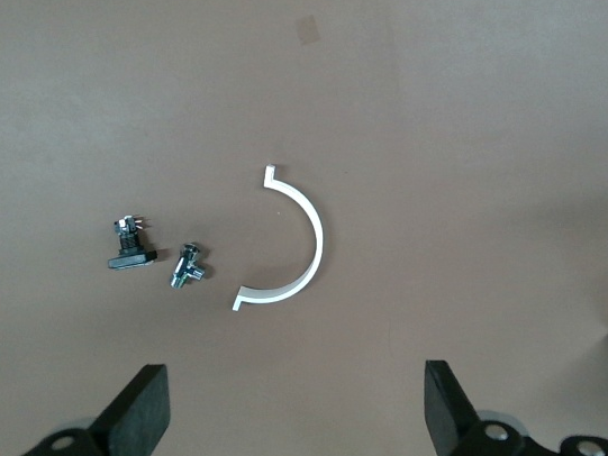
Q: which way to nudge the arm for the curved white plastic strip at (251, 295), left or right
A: left
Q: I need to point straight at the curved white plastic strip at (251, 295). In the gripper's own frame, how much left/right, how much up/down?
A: left: 87 millimetres, down: 86 millimetres
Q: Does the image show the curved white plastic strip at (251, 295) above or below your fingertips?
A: above
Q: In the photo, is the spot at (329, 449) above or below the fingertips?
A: below
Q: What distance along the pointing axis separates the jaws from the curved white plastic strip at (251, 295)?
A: 394 millimetres
